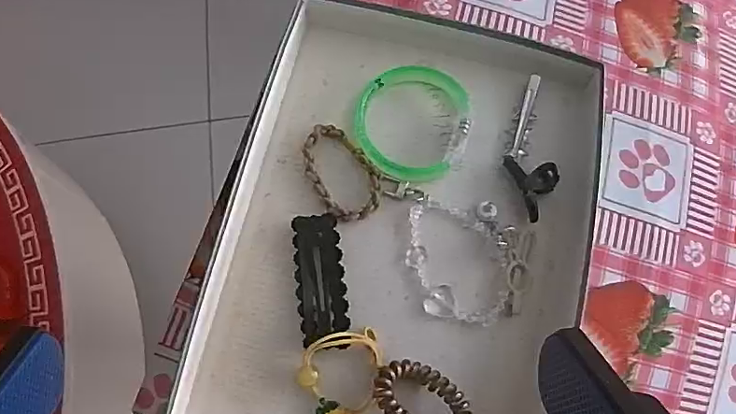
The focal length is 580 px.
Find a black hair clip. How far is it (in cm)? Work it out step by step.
Pixel: (318, 242)
Edges: (311, 216), (326, 335)
Span in pixels = √((326 - 311)² + (335 - 216)²) = 120 px
Actual span ≈ 7.0 cm
Distance from the camera = focal length × actual span / span in pixels = 580 × 7.0 / 120 = 33.8 cm
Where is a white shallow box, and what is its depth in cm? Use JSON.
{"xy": [239, 406], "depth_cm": 31.3}
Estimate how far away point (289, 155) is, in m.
0.363
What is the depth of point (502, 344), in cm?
31.3
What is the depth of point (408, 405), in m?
0.305
